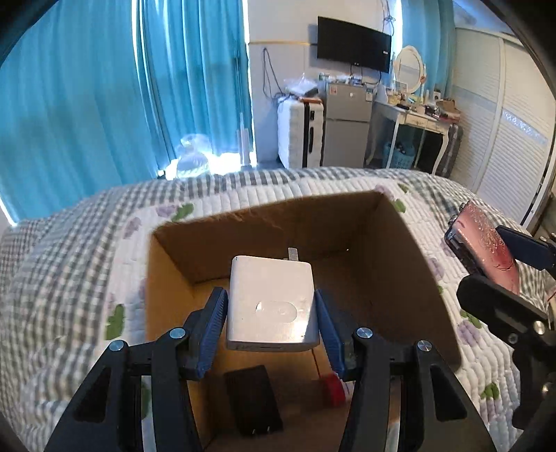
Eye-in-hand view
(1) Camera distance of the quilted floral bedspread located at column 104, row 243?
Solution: 252 millimeters from the camera.
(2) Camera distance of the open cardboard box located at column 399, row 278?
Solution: 180 millimeters from the camera.
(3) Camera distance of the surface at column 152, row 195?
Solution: 345 millimeters from the camera.
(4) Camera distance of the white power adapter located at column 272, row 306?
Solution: 101 millimeters from the camera.
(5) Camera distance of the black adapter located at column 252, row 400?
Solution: 143 millimeters from the camera.
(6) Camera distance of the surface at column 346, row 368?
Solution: 61 millimeters from the camera.
